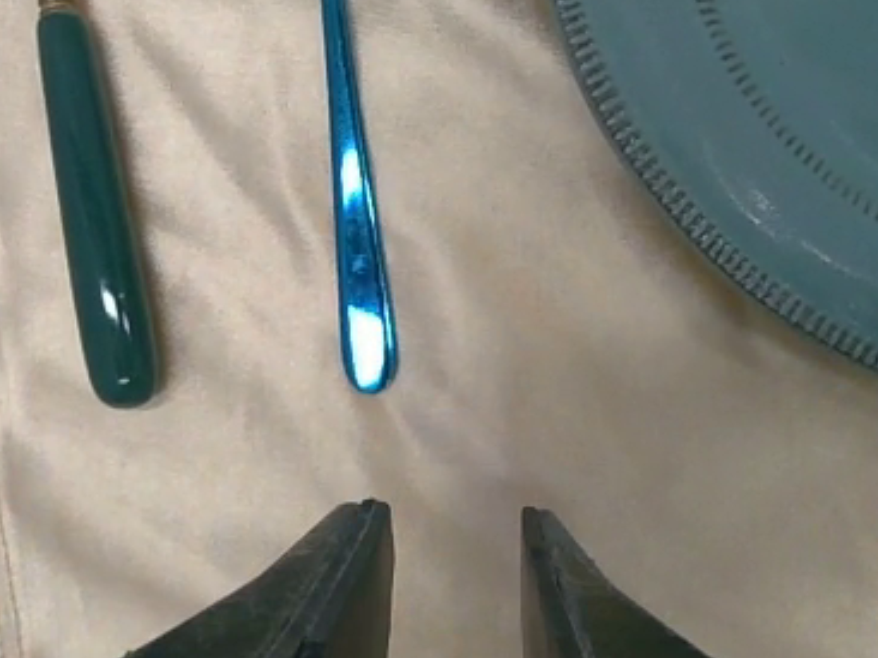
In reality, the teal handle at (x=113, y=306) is 0.014 metres wide.
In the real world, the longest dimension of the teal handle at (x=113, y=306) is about 0.081 metres.
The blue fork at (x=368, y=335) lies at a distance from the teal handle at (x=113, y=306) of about 0.052 metres.
